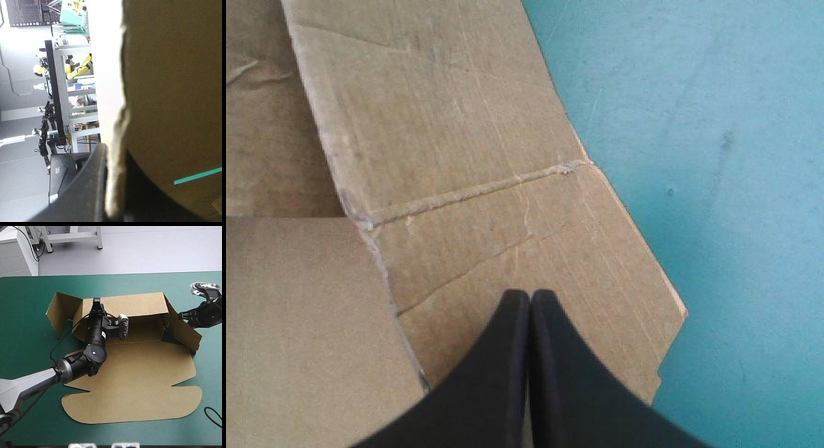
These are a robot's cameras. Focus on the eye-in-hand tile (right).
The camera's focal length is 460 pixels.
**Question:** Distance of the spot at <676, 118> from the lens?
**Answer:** 247 mm

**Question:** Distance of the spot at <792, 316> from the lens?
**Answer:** 236 mm

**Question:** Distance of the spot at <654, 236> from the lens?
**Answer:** 253 mm

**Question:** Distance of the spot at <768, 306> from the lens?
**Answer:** 239 mm

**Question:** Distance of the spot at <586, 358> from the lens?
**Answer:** 86 mm

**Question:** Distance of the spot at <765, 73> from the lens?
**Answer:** 236 mm

